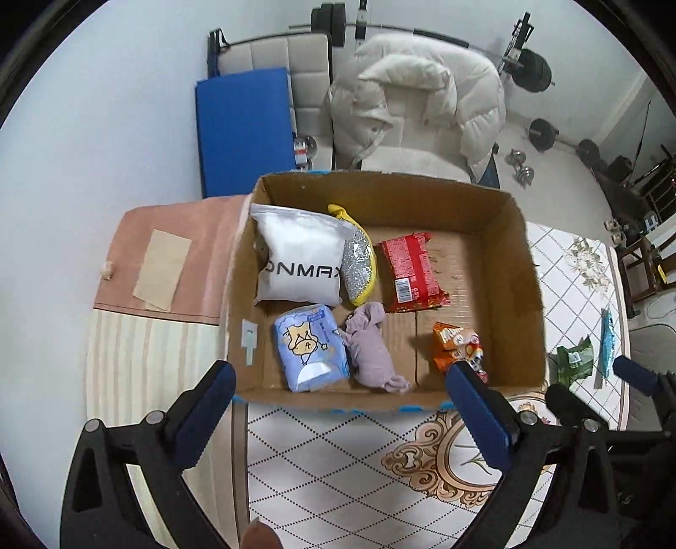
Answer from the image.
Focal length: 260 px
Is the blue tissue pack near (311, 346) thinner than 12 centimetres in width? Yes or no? Yes.
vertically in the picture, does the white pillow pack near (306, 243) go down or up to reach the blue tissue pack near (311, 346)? Down.
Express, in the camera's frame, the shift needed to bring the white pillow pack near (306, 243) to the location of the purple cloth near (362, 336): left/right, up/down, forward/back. 6.2 centimetres right, 10.3 centimetres down, 1.1 centimetres forward.
